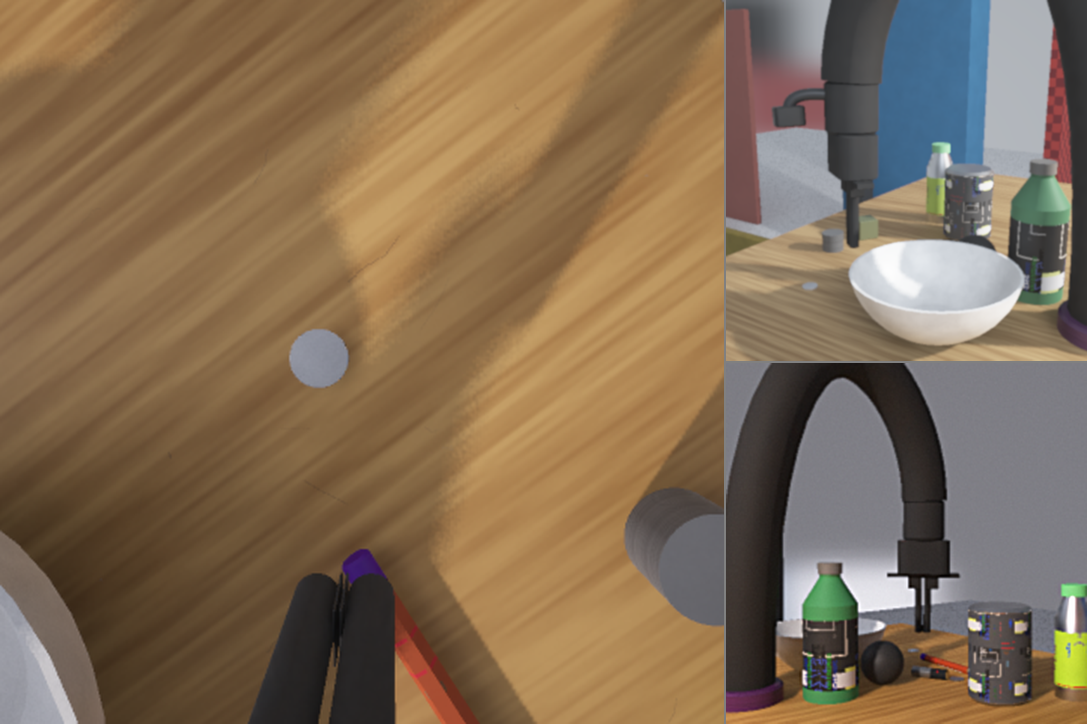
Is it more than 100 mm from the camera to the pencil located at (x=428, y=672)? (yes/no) yes
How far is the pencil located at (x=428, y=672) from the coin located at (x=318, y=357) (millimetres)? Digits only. 102
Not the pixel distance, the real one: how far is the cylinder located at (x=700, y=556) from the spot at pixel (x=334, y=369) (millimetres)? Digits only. 116
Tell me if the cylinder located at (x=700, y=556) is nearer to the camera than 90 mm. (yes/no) no
